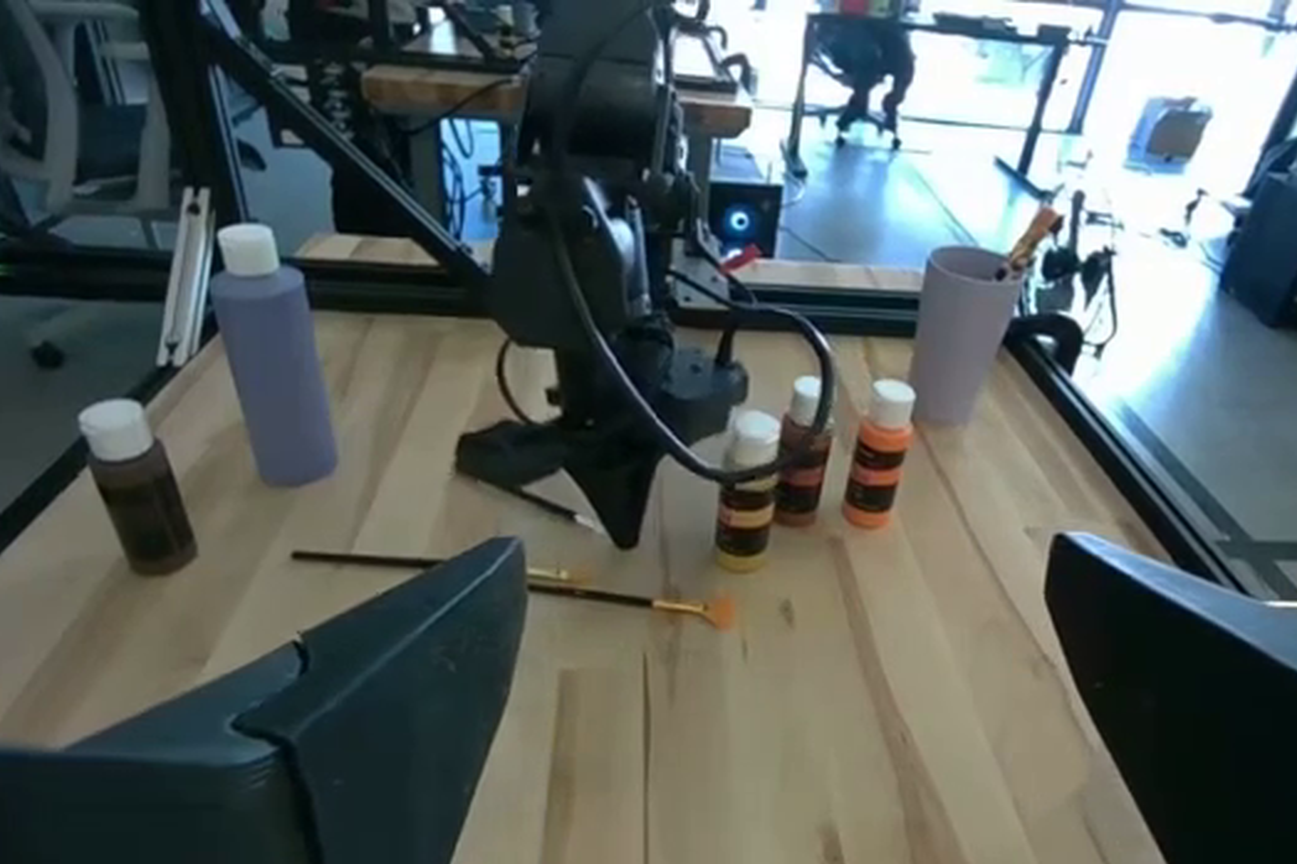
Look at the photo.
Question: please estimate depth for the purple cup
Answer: 605mm

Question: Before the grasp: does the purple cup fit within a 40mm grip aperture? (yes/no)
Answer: no

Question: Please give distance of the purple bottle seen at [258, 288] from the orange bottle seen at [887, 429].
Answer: 380mm

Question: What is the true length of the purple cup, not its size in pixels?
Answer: 142mm

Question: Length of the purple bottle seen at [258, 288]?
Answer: 166mm

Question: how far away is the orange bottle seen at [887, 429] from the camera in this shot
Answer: 505mm

